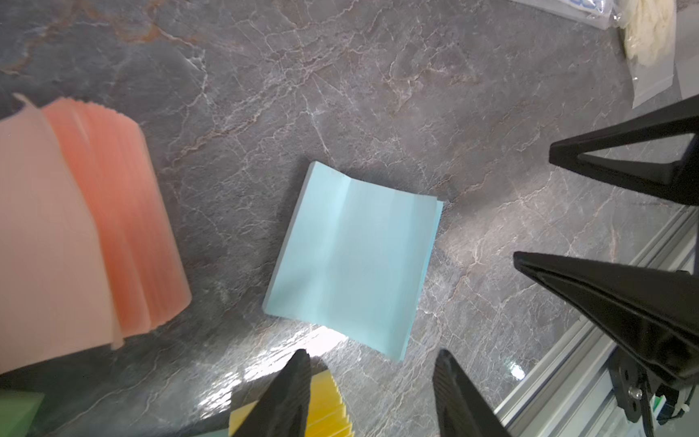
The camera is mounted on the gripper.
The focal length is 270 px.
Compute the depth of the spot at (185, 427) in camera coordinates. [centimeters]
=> 13.3 cm
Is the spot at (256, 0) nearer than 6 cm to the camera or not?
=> No
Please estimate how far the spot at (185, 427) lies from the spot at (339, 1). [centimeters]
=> 22.7 cm
